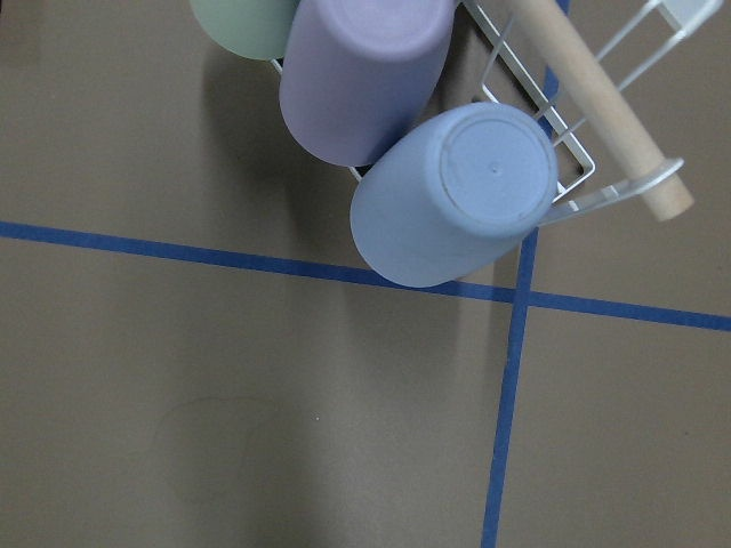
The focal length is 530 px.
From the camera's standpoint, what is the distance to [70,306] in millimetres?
347

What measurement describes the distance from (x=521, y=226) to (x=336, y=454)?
22.7cm

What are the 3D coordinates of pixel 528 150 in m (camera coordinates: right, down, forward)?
(0.059, -0.044, 0.192)

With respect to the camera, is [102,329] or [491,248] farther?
[102,329]

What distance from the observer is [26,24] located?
0.34m

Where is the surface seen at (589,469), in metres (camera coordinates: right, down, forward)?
(0.153, 0.135, 0.360)

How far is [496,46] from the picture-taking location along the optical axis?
343mm

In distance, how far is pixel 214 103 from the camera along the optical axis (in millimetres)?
350

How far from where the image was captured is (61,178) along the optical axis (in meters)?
0.35

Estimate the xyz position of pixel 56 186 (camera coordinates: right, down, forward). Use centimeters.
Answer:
(-20.3, -5.6, 34.6)

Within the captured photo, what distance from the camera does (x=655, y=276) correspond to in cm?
36.1

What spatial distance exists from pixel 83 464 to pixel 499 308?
29.6cm

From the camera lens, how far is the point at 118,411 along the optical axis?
0.35 m

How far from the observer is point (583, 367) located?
359 millimetres

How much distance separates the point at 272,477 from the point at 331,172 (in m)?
0.21

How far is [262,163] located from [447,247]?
18.9cm

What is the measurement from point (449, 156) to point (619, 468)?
0.934 ft

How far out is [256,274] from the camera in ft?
1.15

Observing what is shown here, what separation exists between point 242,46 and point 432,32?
12.6cm

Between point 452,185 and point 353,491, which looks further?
point 353,491

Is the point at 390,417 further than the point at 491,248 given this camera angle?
Yes
